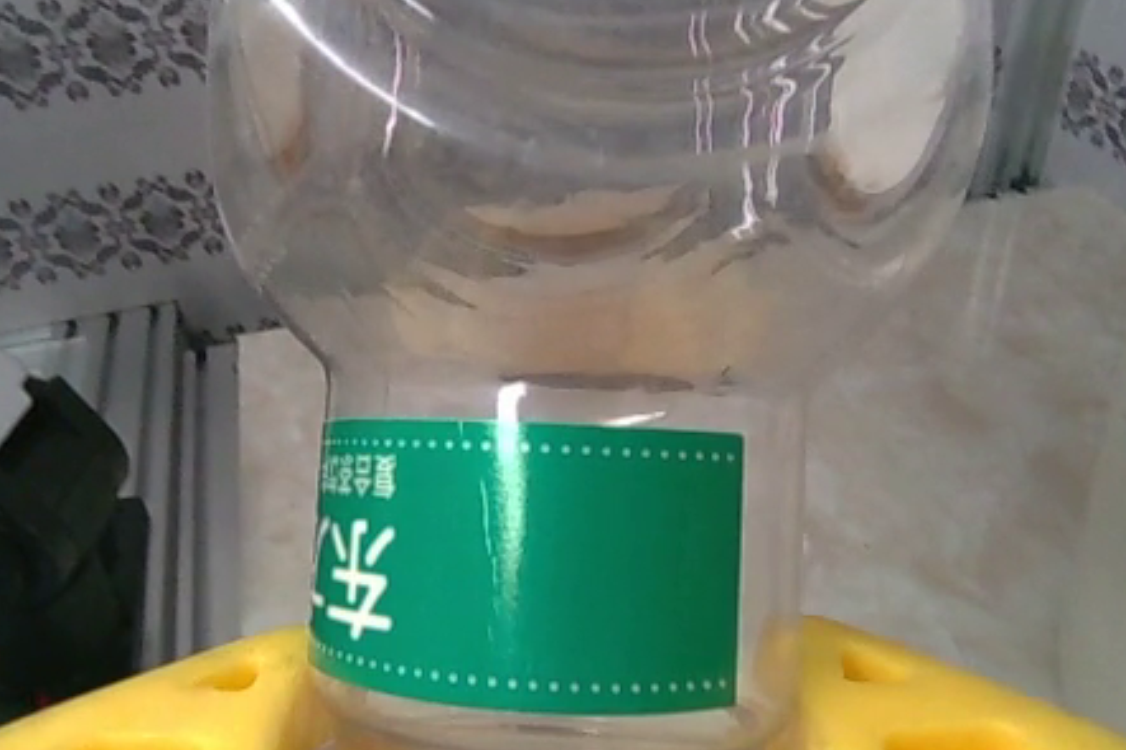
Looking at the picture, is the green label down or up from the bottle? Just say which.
Down.
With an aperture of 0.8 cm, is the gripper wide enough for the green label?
Nope.
